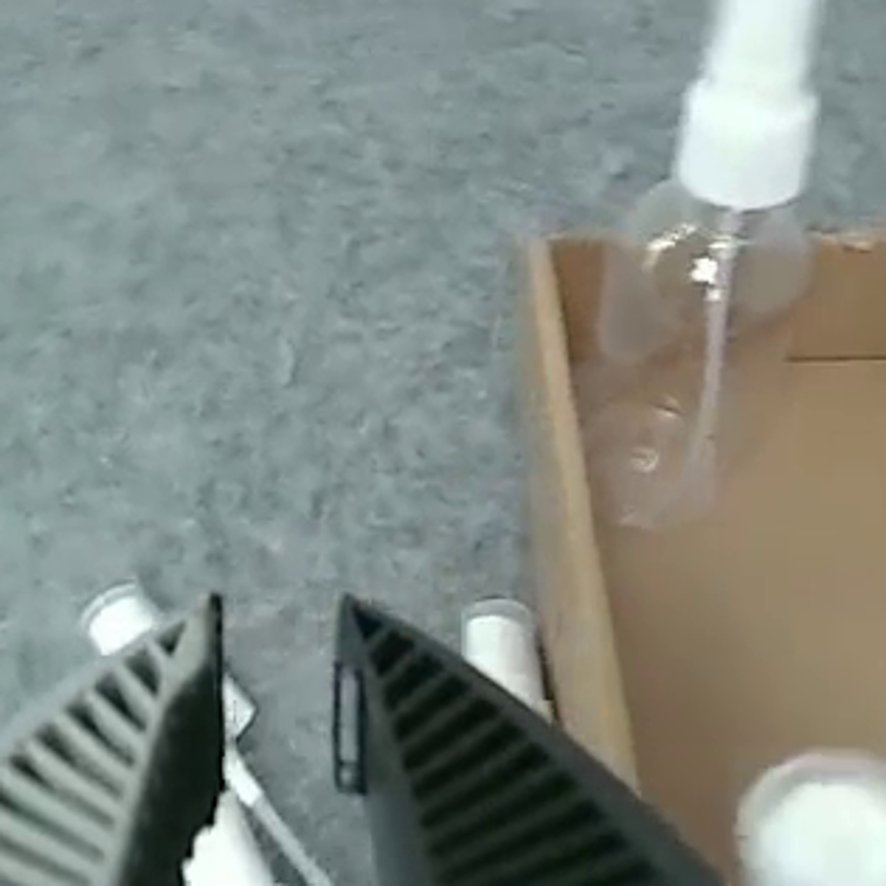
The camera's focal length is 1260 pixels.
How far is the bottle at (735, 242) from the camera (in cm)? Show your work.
Actual size ~ 4.2 cm
Edge pixels: (630, 212), (808, 264)
Apparent size = sqrt((808 - 630)**2 + (264 - 212)**2) = 185 px
Distance = focal length * actual size / apparent size = 1260 * 4.2 / 185 = 28.6 cm
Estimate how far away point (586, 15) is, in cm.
47.1
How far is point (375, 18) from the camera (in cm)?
46.5
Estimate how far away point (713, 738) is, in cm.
31.4
